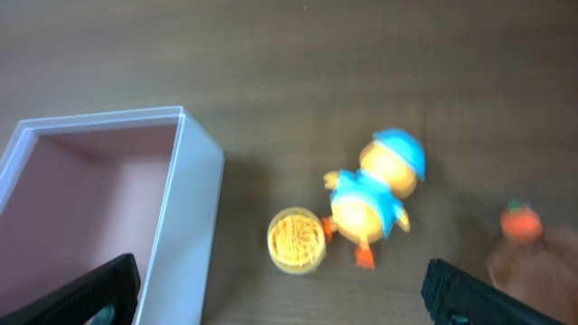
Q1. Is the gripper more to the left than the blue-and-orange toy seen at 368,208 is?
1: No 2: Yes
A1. 2: Yes

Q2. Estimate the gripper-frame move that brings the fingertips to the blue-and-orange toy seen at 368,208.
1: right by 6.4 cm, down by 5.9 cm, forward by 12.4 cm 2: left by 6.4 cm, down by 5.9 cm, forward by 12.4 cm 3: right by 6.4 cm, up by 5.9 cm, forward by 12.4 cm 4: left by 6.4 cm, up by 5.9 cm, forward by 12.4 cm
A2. 1: right by 6.4 cm, down by 5.9 cm, forward by 12.4 cm

